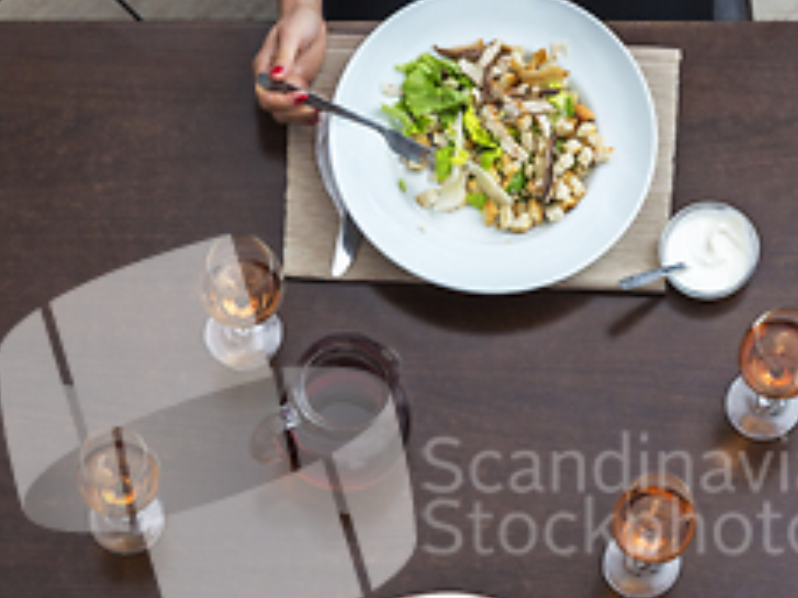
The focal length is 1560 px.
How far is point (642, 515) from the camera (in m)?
1.45
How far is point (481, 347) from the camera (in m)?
1.52
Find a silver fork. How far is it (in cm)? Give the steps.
Location: (344, 113)
Endpoints: (260, 75), (432, 159)
Size in pixels = sqrt((432 - 260)^2 + (159 - 75)^2) = 191 px
Physical size ≈ 18.5 cm
Depth = focal length * physical size / size in pixels = 1560 * 18.5 / 191 = 151.1 cm
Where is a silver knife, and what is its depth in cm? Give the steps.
Location: (337, 204)
Endpoints: (323, 120), (348, 267)
Size in pixels = sqrt((348 - 323)^2 + (267 - 120)^2) = 149 px
Physical size ≈ 14.4 cm
Depth = focal length * physical size / size in pixels = 1560 * 14.4 / 149 = 150.8 cm
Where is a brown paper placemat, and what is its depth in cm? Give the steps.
Location: (379, 271)
Endpoints: (285, 208), (670, 180)
Size in pixels = sqrt((670 - 285)^2 + (208 - 180)^2) = 386 px
Physical size ≈ 37.6 cm
Depth = focal length * physical size / size in pixels = 1560 * 37.6 / 386 = 152.0 cm
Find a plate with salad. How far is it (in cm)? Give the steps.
Location: (495, 138)
Endpoints: (330, 127), (652, 155)
Size in pixels = sqrt((652 - 330)^2 + (155 - 127)^2) = 323 px
Physical size ≈ 31.6 cm
Depth = focal length * physical size / size in pixels = 1560 * 31.6 / 323 = 152.6 cm
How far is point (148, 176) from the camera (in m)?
1.53
